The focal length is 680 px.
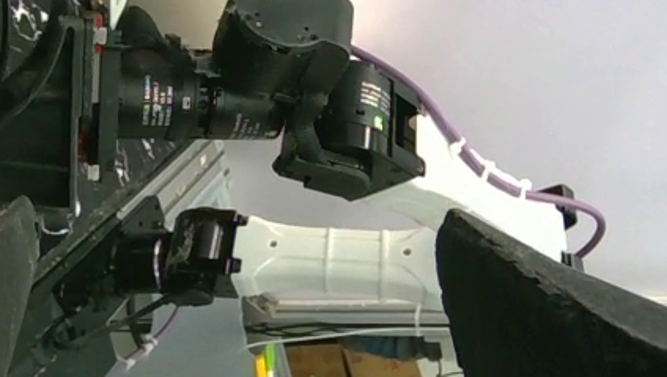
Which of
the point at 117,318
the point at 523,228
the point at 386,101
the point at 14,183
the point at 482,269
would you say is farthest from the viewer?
the point at 117,318

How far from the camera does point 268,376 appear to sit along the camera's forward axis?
1.044 metres

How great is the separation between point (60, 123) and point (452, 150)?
0.265m

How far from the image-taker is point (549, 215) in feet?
1.804

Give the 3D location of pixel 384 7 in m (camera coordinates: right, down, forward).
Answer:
(0.061, -0.220, 0.821)

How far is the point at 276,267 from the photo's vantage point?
629mm

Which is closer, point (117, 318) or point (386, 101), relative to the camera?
point (386, 101)

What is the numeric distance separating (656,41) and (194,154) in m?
0.561

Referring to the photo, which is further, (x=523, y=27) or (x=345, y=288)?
(x=523, y=27)

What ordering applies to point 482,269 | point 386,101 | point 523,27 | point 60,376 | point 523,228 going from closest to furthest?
point 482,269, point 386,101, point 523,228, point 60,376, point 523,27

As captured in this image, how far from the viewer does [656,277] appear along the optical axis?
913mm

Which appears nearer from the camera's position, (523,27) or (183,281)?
(183,281)

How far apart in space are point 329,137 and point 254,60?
3.16 inches

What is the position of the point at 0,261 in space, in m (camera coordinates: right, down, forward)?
(-0.058, 0.013, 0.114)

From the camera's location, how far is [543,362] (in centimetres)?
9.4

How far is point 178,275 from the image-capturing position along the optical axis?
63.7 centimetres

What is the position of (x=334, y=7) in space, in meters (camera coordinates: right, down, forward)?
(0.000, -0.098, 0.362)

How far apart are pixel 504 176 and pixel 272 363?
0.638 metres

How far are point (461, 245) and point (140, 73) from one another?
0.947 ft

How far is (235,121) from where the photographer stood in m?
0.404

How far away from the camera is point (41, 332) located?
58.6 cm

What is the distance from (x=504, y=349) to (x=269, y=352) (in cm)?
97.7

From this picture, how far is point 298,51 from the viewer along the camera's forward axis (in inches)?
13.75
